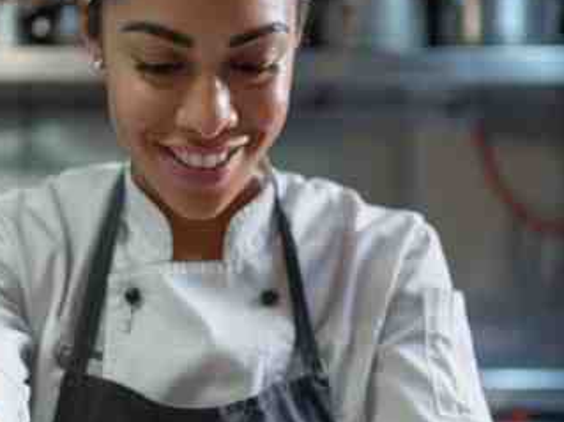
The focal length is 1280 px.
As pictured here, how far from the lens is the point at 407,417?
1.81 m

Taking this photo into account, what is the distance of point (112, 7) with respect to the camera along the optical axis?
66.1 inches

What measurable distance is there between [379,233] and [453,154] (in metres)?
2.24

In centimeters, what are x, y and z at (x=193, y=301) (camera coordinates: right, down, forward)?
(-13, 13, 189)

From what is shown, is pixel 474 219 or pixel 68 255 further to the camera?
pixel 474 219

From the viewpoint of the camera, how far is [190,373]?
1878mm

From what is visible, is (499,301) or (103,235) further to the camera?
(499,301)

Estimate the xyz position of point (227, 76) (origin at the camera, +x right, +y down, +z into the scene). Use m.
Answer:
(-0.07, -0.17, 1.60)

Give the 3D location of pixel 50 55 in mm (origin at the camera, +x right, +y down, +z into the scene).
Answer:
(-630, -424, 3459)

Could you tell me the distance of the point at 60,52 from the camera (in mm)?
3467

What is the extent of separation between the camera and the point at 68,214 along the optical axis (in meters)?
1.98

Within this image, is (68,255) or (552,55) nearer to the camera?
(68,255)

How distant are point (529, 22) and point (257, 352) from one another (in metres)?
2.02

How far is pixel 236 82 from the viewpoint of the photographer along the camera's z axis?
161 cm

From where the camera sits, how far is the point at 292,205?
6.60 feet

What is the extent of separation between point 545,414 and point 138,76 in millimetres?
2637

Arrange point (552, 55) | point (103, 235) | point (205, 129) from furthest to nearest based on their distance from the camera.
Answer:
point (552, 55) > point (103, 235) > point (205, 129)

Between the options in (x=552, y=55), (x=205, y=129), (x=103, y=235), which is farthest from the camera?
(x=552, y=55)

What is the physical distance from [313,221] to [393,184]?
2.14 m

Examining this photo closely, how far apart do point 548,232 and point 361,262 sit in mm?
2344

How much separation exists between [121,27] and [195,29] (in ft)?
0.36

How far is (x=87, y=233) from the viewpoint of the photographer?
195cm

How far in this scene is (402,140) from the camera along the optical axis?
4.15 meters
